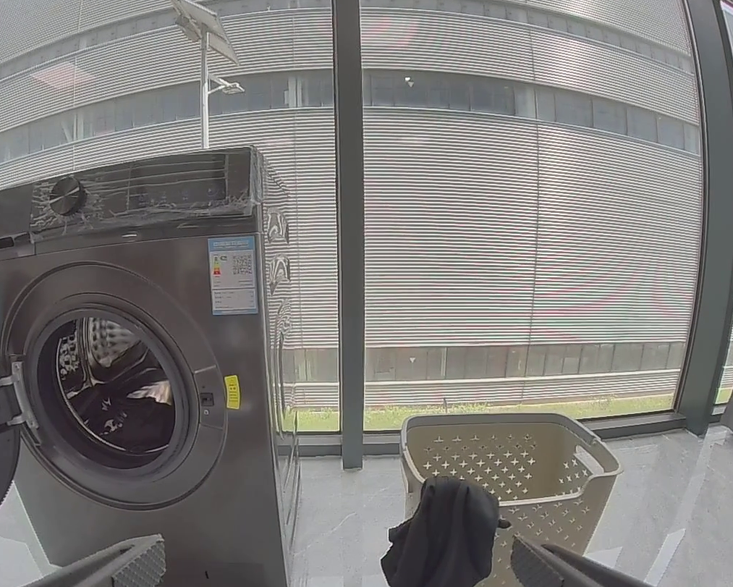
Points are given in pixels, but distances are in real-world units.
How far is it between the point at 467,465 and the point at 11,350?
939 mm

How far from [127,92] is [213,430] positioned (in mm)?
1177

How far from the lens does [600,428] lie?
128.7 cm

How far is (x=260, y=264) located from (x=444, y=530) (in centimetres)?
46.3

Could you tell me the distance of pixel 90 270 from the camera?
1.602 feet

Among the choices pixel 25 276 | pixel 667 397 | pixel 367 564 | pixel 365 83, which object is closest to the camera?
pixel 25 276

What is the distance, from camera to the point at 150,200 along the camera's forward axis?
0.477 metres

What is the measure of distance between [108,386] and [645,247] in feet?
5.522

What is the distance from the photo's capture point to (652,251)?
124.1 cm

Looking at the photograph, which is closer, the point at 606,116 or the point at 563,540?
the point at 563,540

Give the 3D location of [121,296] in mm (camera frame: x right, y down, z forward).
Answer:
(-370, -5, 502)

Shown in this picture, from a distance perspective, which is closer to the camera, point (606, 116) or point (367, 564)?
point (367, 564)

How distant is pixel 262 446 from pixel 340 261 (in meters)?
0.597

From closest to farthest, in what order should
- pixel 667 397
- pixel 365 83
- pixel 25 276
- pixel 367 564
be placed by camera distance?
pixel 25 276, pixel 367 564, pixel 365 83, pixel 667 397

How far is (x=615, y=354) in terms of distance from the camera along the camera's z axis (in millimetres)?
1298

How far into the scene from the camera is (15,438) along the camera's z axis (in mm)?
470

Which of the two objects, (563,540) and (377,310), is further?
(377,310)

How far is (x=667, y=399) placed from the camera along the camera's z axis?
1.371 metres

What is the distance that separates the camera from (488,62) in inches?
42.32

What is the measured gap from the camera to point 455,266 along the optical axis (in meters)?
1.177

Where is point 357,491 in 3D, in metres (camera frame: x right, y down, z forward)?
(-0.019, 0.573, 0.997)

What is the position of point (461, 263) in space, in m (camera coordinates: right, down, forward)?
(0.296, -0.095, 1.178)

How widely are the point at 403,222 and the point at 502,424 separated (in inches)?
25.38
